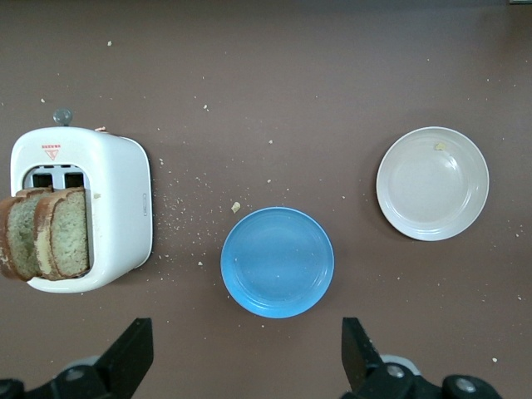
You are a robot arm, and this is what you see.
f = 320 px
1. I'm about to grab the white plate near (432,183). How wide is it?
From the image, the width of the white plate near (432,183) is estimated at 196 mm.
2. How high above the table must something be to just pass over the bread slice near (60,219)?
Measured up from the table, the highest point of the bread slice near (60,219) is at 236 mm.
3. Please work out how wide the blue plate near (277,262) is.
The real width of the blue plate near (277,262) is roughly 198 mm.
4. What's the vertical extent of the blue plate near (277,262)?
As it sits, the blue plate near (277,262) is 19 mm tall.
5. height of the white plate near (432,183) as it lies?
As it sits, the white plate near (432,183) is 17 mm tall.
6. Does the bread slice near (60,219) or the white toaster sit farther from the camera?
Ranking the bread slice near (60,219) and the white toaster by depth, the farther comes out as the white toaster.
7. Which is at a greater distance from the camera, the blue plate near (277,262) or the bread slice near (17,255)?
Between the blue plate near (277,262) and the bread slice near (17,255), the one lying at greater depth is the blue plate.
